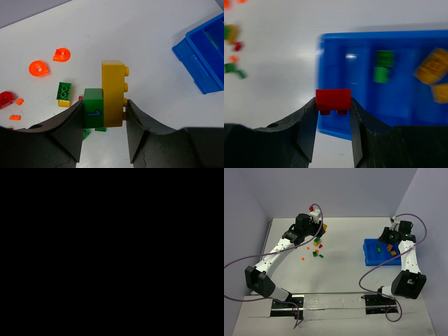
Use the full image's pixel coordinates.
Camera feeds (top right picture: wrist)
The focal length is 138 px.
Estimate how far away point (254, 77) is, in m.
0.453
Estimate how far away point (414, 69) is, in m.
0.280
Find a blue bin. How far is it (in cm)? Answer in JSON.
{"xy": [332, 127], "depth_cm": 28.5}
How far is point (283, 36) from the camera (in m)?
0.392
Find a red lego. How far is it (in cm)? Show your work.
Location: (333, 99)
Edge pixels: (315, 102), (351, 101)
Span in the image = √((351 - 315)² + (102 - 101)²) = 36 px
Physical span ≈ 3.3 cm
Depth = focal length · physical span / span in the image = 138 · 3.3 / 36 = 12.6 cm
